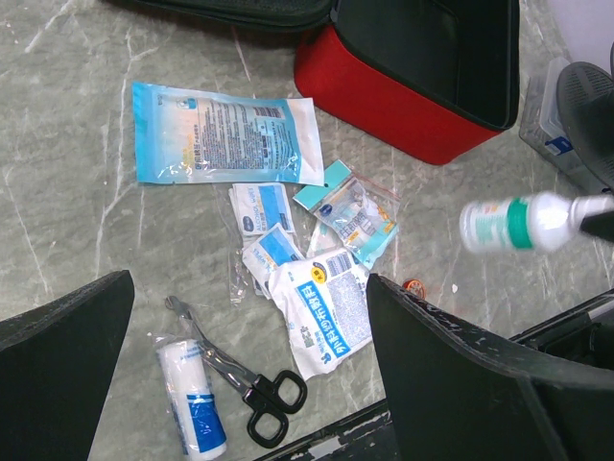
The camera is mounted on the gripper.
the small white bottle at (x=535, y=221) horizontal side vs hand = Right.
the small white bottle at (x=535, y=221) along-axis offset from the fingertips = 12 centimeters.
